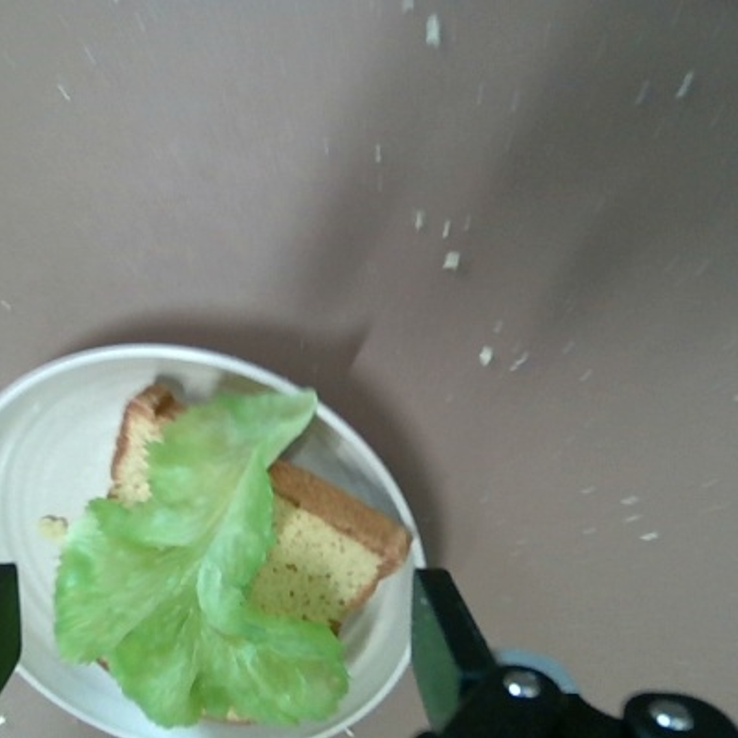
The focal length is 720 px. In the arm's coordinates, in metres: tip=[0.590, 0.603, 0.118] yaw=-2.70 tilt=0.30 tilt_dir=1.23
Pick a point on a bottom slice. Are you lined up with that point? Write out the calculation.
Bottom slice: at (323, 545)
Where the gripper would land: (295, 409)
Offset right in the image ≈ 0.012 m
Offset up in the image ≈ -0.049 m
Image right, in the arm's axes = (cos(yaw), sin(yaw)) = (cos(-2.70), sin(-2.70)) = (-0.904, -0.427)
Image up, in the arm's axes = (-sin(yaw), cos(yaw)) = (0.427, -0.904)
Move = offset right × image right + offset up × image up = 0.012 × (-0.904, -0.427) + (-0.049) × (0.427, -0.904) = (-0.032, 0.039) m
Target = tip + move = (0.590, 0.603) + (-0.032, 0.039) = (0.558, 0.642) m
Distance to move = √((-0.032)² + 0.039²) = 0.050 m
Lined up (within 0.02 m)? 0.050 ≥ 0.02, so no
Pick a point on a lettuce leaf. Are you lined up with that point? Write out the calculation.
Lettuce leaf: at (192, 574)
Where the gripper would land: (295, 409)
Offset right in the image ≈ -0.031 m
Offset up in the image ≈ -0.051 m
Image right, in the arm's axes = (cos(yaw), sin(yaw)) = (cos(-2.70), sin(-2.70)) = (-0.904, -0.427)
Image up, in the arm's axes = (-sin(yaw), cos(yaw)) = (0.427, -0.904)
Move = offset right × image right + offset up × image up = -0.031 × (-0.904, -0.427) + (-0.051) × (0.427, -0.904) = (0.006, 0.059) m
Target = tip + move = (0.590, 0.603) + (0.006, 0.059) = (0.596, 0.662) m
Distance to move = √(0.006² + 0.059²) = 0.059 m
Lined up (within 0.02 m)? 0.059 ≥ 0.02, so no
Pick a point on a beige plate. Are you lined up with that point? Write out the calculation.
Beige plate: at (28, 475)
Where the gripper would land: (295, 409)
Offset right in the image ≈ -0.117 m
Offset up in the image ≈ -0.046 m
Image right, in the arm's axes = (cos(yaw), sin(yaw)) = (cos(-2.70), sin(-2.70)) = (-0.904, -0.427)
Image up, in the arm's axes = (-sin(yaw), cos(yaw)) = (0.427, -0.904)
Move = offset right × image right + offset up × image up = -0.117 × (-0.904, -0.427) + (-0.046) × (0.427, -0.904) = (0.086, 0.092) m
Target = tip + move = (0.590, 0.603) + (0.086, 0.092) = (0.676, 0.695) m
Distance to move = √(0.086² + 0.092²) = 0.126 m
Lined up (within 0.02 m)? 0.126 ≥ 0.02, so no
